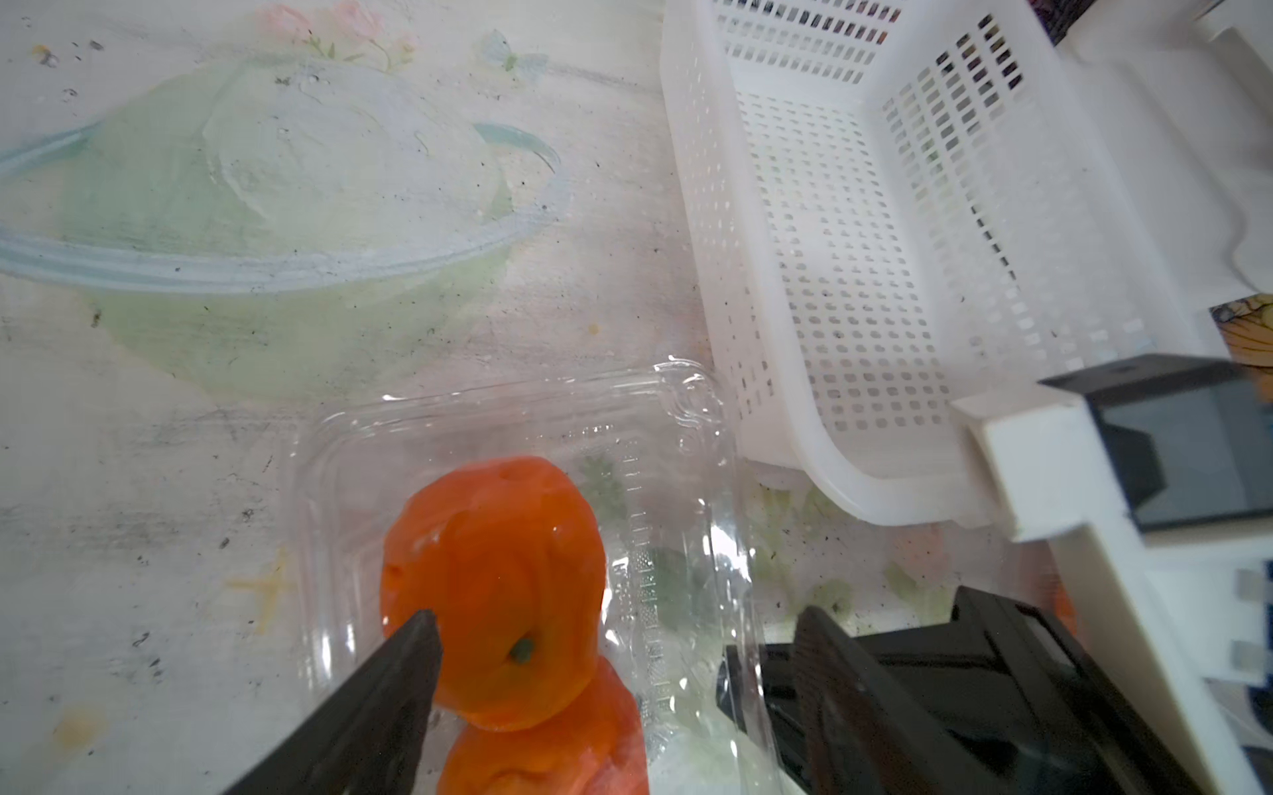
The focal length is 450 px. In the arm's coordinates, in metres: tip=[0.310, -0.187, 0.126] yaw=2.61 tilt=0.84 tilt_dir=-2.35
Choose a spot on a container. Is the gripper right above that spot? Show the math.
Container: pixel (634, 432)
Spot straight below the gripper: (589, 614)
Offset right in the picture ≈ 0.038 m
Offset up in the picture ≈ 0.072 m
Picture right, in the arm's axes = (cos(yaw), sin(yaw)) = (cos(2.61), sin(2.61)) = (-0.862, 0.507)
Picture up, in the arm's axes = (-sin(yaw), cos(yaw)) = (-0.507, -0.862)
Move = offset right · picture right + offset up · picture up = 0.038 · (-0.862, 0.507) + 0.072 · (-0.507, -0.862) = (-0.069, -0.043) m
Target = tip + move = (0.310, -0.187) + (-0.069, -0.043) = (0.241, -0.230) m
Length of the move = √((-0.069)² + (-0.043)²) = 0.081 m
Lined up (within 0.02 m)? 0.081 ≥ 0.02, so no
